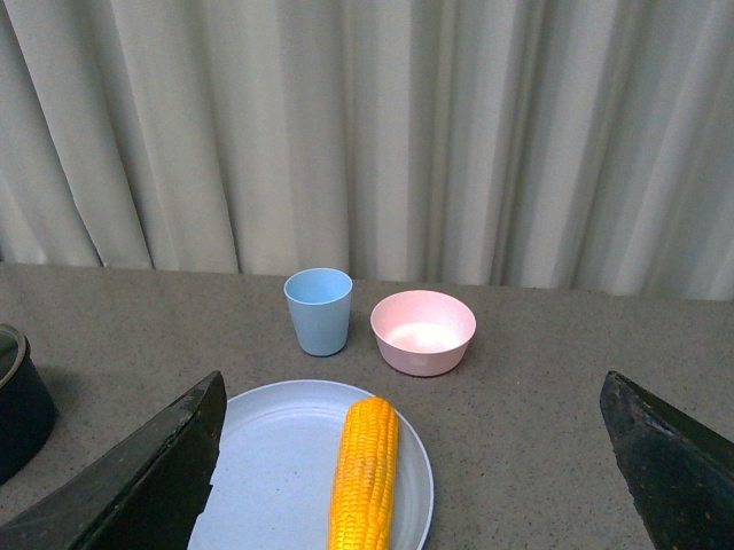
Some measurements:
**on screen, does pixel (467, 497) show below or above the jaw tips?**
Below

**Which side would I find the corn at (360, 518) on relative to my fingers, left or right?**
Left

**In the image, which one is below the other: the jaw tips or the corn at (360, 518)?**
The corn at (360, 518)

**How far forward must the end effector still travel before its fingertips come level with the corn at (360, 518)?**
4.5in

